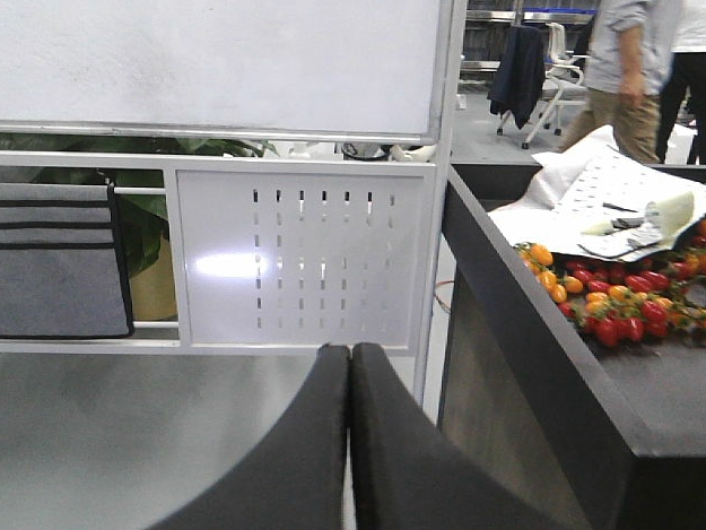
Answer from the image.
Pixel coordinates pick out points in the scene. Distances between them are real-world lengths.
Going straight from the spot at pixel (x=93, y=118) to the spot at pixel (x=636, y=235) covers 88 cm.
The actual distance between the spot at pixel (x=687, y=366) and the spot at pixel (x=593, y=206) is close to 45 cm.
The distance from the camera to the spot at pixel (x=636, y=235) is 85 cm.
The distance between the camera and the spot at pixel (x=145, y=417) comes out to 152 cm.
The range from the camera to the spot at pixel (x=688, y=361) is 63 cm.
